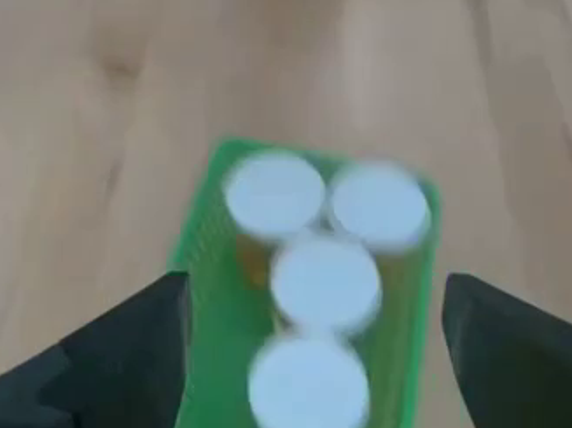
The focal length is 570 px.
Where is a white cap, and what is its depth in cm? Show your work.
Location: (308, 381)
Opposite edges: (249, 398), (368, 398)
Size in the image = 368 - 249 = 119 px
Physical size ~ 4.4 cm
Distance from the camera = focal length * physical size / size in the image = 570 * 4.4 / 119 = 21.1 cm
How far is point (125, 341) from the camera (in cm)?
7.6
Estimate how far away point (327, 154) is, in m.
0.355
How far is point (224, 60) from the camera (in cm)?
39.7
